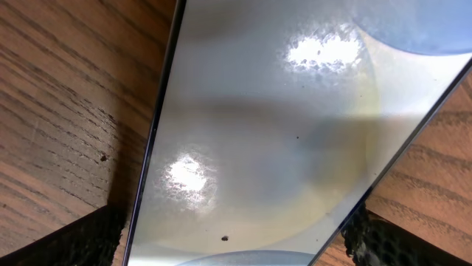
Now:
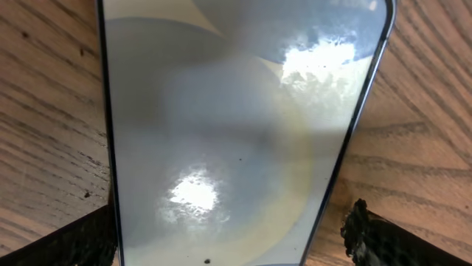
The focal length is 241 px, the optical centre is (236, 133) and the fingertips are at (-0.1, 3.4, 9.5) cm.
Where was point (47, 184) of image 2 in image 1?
[60, 142]
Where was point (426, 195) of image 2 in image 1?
[459, 190]
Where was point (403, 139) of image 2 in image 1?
[451, 128]
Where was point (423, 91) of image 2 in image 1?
out of view
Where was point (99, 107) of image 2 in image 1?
[129, 59]
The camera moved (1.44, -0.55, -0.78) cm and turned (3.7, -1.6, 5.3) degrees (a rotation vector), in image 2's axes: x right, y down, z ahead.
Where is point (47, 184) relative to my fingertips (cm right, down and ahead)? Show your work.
Same point in image 1: (60, 142)
Lens distortion: small
With the camera's turn undone = (60, 142) rotated by (-3.7, 1.6, -5.3) degrees = (71, 173)
Disparity in x = 71 - 47 = 24 px
Pixels from centre = 71 - 236 = -165 px
Depth = (focal length · move right - pixels from centre · move ahead) / disparity = (241 · 1.44 - (-165) · (-0.78)) / 24 = (347.04 - 128.7) / 24 = 218.34 / 24 = 9.1 cm
Right of the camera = (x - centre x) · depth / focal length = (47 - 236) · 9.1 / 241 = -7.1 cm
Down from the camera = (y - centre y) · depth / focal length = (184 - 133) · 9.1 / 241 = 1.9 cm
From the fingertips = (right, down, depth) - fingertips = (-7.1, 1.9, 9.1) - (-0.1, 3.4, 9.5) = (-7.0, -1.5, -0.4) cm
Is that point where the fingertips would close? no
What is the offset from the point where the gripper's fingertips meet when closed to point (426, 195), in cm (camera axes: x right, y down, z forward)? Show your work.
Same point in image 1: (459, 190)
Lens distortion: small
With the camera's turn undone = (459, 190) rotated by (-3.7, 1.6, -5.3) degrees = (481, 186)
Disparity in x = 481 - 426 = 55 px
Pixels from centre = 481 - 236 = 245 px
Depth = (focal length · move right - pixels from centre · move ahead) / disparity = (241 · 1.44 - 245 · (-0.78)) / 55 = (347.04 - (-191.1)) / 55 = 538.14 / 55 = 9.8 cm
Right of the camera = (x - centre x) · depth / focal length = (426 - 236) · 9.8 / 241 = 7.7 cm
Down from the camera = (y - centre y) · depth / focal length = (195 - 133) · 9.8 / 241 = 2.5 cm
From the fingertips = (right, down, depth) - fingertips = (7.7, 2.5, 9.8) - (-0.1, 3.4, 9.5) = (7.8, -0.9, 0.3) cm
Is that point where the fingertips would close? no
